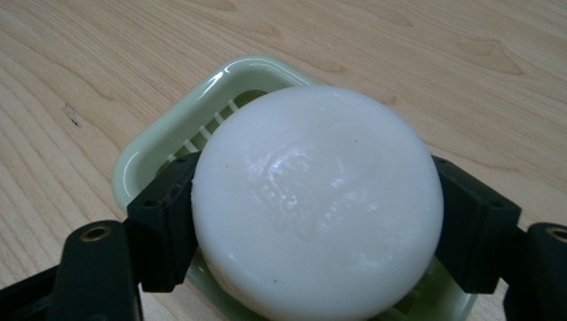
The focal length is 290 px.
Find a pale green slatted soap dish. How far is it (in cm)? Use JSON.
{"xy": [250, 76], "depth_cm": 12.5}
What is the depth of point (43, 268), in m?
0.118
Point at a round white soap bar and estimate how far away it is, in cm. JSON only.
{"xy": [317, 197], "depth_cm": 7.0}
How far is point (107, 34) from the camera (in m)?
0.178
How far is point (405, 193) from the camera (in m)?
0.071
